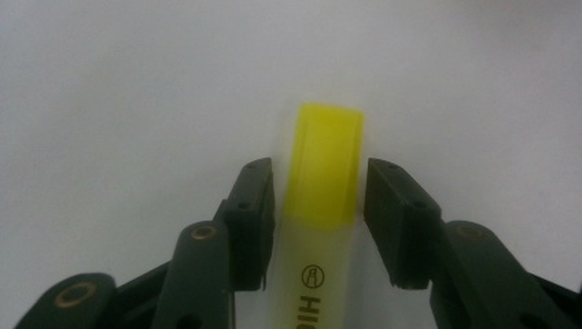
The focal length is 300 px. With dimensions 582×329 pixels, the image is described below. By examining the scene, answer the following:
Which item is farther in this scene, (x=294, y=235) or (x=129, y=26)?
(x=129, y=26)

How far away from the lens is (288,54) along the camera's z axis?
0.388ft

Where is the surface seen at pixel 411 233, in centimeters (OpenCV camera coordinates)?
(2.8, 1.6, 7.0)

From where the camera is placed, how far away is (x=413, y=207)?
69mm

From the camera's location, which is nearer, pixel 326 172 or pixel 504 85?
pixel 326 172

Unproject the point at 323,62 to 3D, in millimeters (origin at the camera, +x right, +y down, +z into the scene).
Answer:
(13, -41, 119)

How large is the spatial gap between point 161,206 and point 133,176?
0.050ft

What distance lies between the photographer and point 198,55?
11.6 cm

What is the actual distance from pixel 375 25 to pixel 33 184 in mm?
144

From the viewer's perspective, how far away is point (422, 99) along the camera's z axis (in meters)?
0.119

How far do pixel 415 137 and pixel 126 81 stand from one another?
11.4cm

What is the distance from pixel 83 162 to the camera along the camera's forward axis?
10.9cm

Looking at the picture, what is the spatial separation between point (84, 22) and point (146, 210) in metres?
0.078

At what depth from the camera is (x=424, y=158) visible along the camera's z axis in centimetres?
11.6

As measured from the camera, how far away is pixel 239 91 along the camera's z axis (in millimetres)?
115

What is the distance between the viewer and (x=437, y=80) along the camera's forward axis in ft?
0.395

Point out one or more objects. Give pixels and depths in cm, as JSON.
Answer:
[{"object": "yellow highlighter", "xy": [327, 170], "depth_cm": 10.0}]
